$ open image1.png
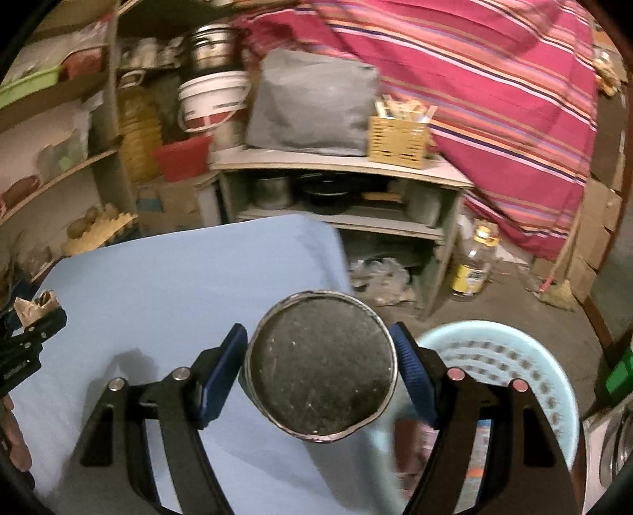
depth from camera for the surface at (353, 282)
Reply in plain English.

944 mm from the camera.

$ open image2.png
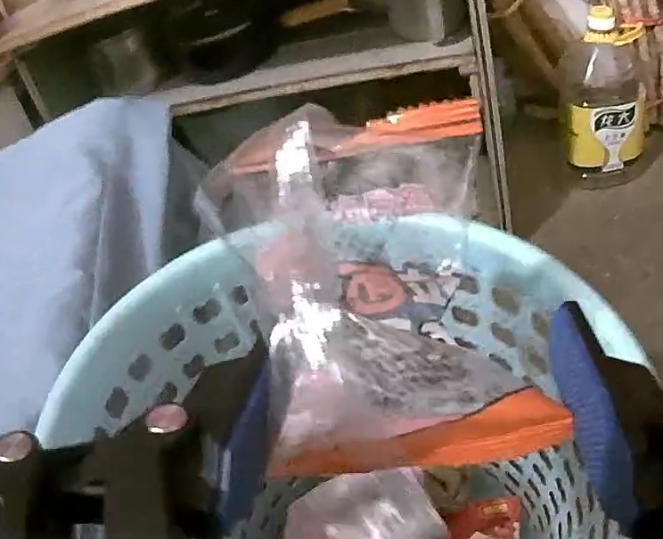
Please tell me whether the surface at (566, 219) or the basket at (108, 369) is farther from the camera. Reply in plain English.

The surface at (566, 219) sits farther back.

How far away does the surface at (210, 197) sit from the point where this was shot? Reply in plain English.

143 mm.

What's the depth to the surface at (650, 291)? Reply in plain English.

753 mm or so.

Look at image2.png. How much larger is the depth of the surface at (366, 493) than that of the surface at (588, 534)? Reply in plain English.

The surface at (366, 493) sits 127 mm further back.

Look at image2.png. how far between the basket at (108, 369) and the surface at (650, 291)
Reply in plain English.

approx 782 mm

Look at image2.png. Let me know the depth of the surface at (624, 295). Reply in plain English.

Roughly 768 mm from the viewpoint.

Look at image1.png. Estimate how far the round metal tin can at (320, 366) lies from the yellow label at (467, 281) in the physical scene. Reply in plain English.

I get 1003 mm.

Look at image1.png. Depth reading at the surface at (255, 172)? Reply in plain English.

Roughly 822 mm from the viewpoint.

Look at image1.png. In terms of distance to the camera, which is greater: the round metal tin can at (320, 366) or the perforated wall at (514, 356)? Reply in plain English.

Farther: the perforated wall

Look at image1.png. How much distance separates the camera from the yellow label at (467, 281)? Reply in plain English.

The camera is 869 mm from the yellow label at (467, 281).

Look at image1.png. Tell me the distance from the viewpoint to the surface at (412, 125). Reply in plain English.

Maybe 534 mm.

